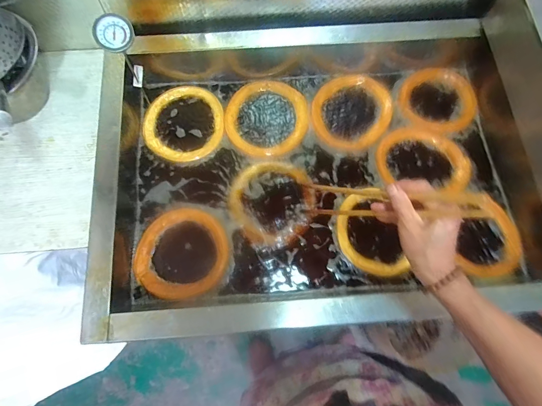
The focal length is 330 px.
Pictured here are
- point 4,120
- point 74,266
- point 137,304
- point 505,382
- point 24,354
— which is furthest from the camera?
point 24,354

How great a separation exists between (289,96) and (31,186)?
545 mm

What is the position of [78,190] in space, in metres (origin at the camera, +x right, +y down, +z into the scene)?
(-0.367, -0.024, 0.638)

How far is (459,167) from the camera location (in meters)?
0.679

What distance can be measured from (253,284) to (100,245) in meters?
0.271

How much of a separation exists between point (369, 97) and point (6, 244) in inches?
30.26

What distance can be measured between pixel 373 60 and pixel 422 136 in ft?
0.804

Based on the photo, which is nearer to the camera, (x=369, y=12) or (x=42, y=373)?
(x=369, y=12)

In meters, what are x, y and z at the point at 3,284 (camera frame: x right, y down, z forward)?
(-0.531, 0.161, 0.663)

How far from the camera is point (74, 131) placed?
2.214 ft

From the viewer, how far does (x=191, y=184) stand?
67.5cm

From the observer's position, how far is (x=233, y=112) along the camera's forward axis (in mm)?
731

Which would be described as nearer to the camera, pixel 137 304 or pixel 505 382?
pixel 505 382

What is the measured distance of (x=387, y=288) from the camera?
612mm

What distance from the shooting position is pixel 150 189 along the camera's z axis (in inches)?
26.84

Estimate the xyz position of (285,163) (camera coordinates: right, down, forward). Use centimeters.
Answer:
(3.0, -8.2, 69.6)

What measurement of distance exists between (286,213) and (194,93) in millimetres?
349

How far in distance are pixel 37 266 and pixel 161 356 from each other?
724 mm

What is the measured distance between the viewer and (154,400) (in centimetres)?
117.4

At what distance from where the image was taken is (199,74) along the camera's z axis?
0.765 m

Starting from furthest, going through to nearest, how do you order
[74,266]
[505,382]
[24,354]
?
1. [24,354]
2. [74,266]
3. [505,382]

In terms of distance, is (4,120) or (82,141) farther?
(82,141)

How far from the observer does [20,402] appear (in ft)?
2.713
